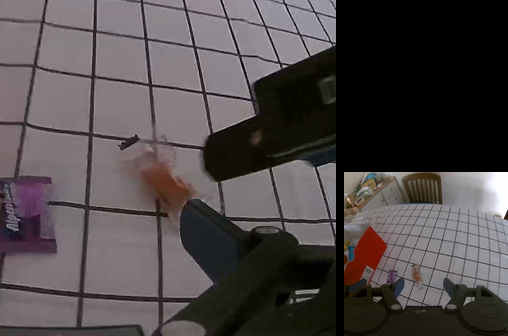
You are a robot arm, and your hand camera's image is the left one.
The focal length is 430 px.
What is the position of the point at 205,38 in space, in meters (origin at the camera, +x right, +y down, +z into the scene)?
(0.030, -0.095, 0.317)

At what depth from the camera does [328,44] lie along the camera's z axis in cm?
37.2

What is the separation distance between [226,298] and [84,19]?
259 millimetres

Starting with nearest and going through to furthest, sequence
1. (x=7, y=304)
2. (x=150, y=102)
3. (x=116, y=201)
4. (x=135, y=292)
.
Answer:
(x=7, y=304) < (x=135, y=292) < (x=116, y=201) < (x=150, y=102)

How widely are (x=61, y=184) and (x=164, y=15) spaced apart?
173 mm

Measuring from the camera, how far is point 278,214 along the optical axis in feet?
0.80

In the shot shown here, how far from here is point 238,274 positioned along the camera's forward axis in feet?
0.28

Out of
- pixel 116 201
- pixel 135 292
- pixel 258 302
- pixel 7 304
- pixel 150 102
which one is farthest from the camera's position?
pixel 150 102

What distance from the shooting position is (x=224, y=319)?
71 mm

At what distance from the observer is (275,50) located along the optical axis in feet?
1.11

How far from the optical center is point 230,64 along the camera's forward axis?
1.013 feet

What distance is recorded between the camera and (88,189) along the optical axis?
8.54 inches

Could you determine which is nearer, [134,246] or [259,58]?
[134,246]

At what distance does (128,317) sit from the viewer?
186mm

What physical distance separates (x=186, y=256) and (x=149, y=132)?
77 millimetres

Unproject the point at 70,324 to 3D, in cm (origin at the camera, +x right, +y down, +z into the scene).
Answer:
(-3.9, 6.8, 17.6)

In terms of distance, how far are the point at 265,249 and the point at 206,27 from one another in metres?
0.26

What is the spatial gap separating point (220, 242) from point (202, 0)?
0.921 feet

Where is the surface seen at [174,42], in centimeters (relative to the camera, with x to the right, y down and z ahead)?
(0.6, -8.9, 30.5)

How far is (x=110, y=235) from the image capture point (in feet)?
0.68

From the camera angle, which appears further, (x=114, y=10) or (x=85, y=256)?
(x=114, y=10)

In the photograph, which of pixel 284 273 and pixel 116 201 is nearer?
pixel 284 273

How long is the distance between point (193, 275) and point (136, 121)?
96 mm
